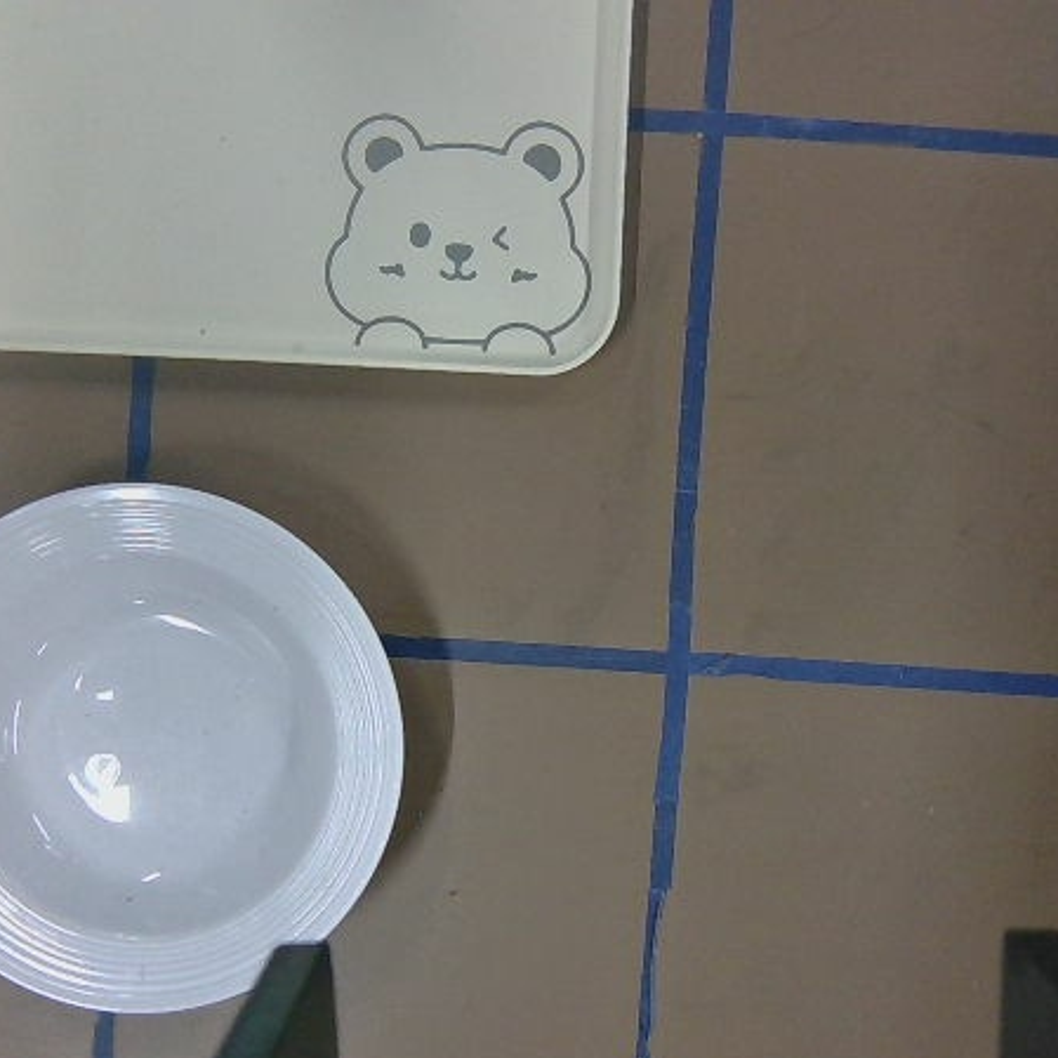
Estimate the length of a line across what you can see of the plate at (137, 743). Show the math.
Actual size ≈ 22.2 cm
Edge pixels: (136, 486), (136, 1012)
Apparent size = 1012 - 486 = 526 px
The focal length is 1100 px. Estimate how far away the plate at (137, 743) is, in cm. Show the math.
Depth = focal length × actual size / apparent size = 1100 × 22.2 / 526 = 46.4 cm
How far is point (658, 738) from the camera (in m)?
0.491
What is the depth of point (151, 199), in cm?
48.1
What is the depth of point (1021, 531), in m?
0.490
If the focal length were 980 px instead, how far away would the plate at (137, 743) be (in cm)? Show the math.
Depth = focal length × actual size / apparent size = 980 × 22.2 / 526 = 41.4 cm
